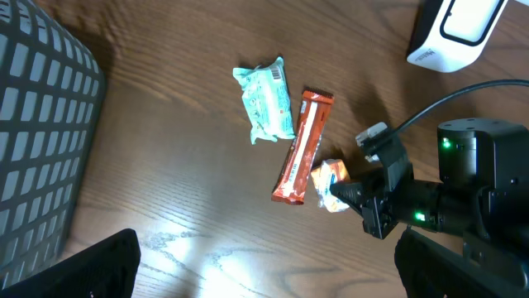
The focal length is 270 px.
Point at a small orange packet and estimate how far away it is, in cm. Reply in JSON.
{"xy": [316, 103], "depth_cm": 41.6}
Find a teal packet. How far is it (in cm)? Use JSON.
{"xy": [261, 81], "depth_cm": 38.5}
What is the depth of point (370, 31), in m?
0.439
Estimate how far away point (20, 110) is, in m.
0.222
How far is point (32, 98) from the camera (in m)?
0.234
